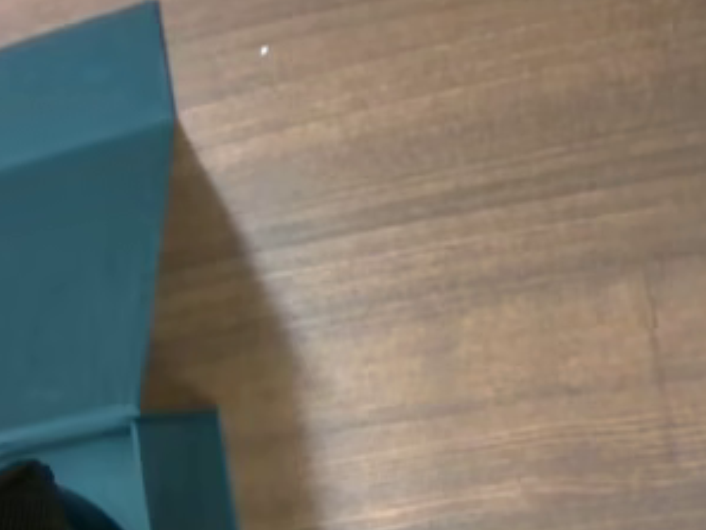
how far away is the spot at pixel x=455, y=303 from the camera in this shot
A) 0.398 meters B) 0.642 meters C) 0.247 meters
A
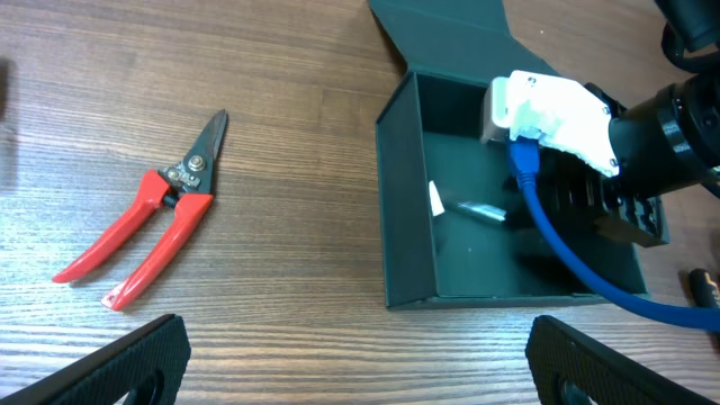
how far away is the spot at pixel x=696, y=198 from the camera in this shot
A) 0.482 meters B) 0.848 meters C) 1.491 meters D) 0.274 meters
A
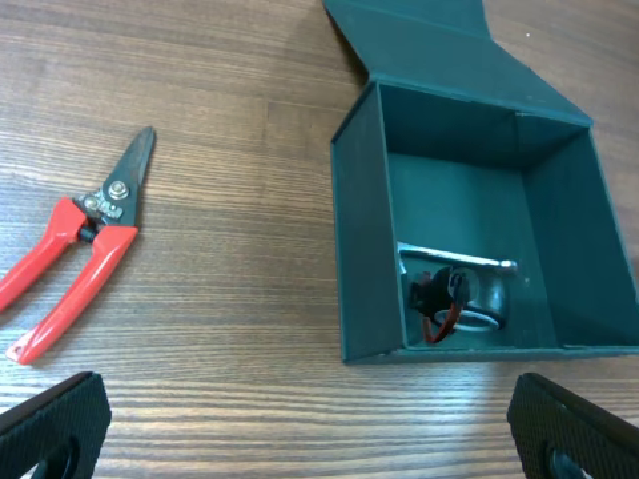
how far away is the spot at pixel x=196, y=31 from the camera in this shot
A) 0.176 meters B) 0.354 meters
B
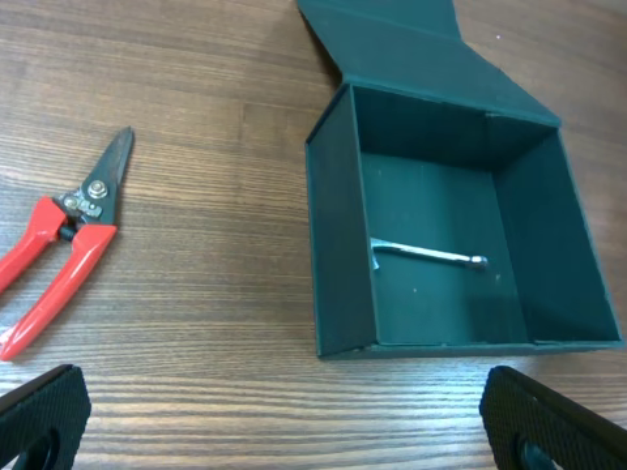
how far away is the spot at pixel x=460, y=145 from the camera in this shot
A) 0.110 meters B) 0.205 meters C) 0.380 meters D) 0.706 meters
C
